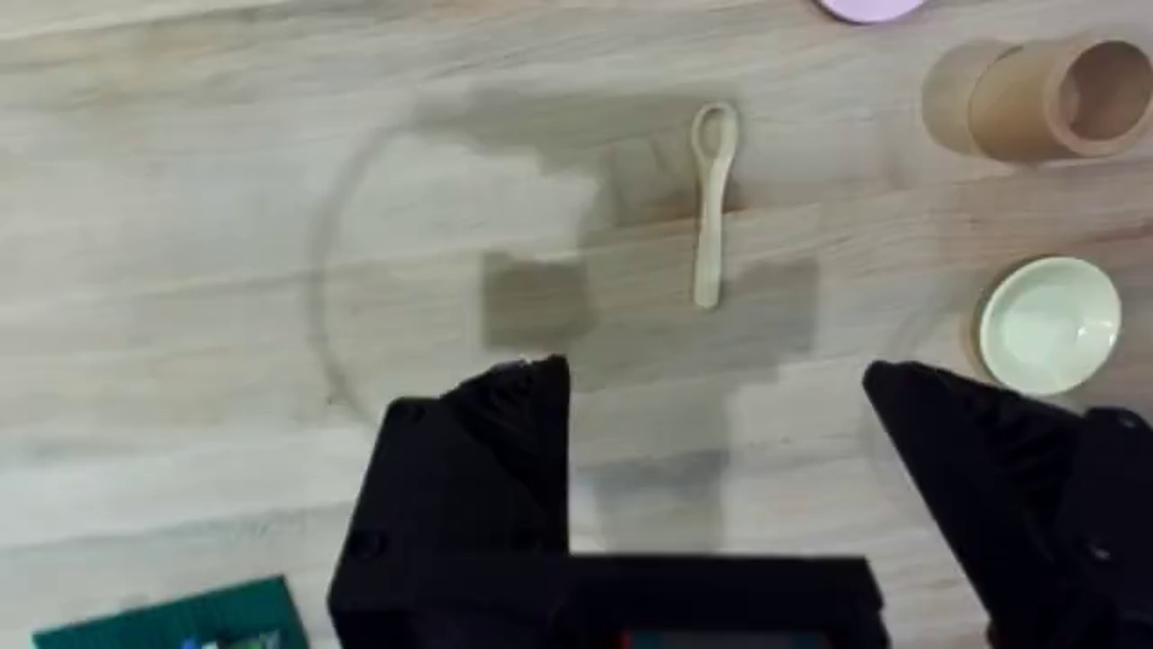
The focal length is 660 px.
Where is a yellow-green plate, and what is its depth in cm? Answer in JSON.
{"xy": [1049, 325], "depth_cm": 37.8}
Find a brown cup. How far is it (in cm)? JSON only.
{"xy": [1044, 100], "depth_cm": 30.2}
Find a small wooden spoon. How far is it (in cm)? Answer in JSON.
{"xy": [710, 199], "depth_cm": 36.2}
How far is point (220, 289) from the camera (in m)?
0.367
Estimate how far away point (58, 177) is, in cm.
35.3
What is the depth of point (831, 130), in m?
0.357
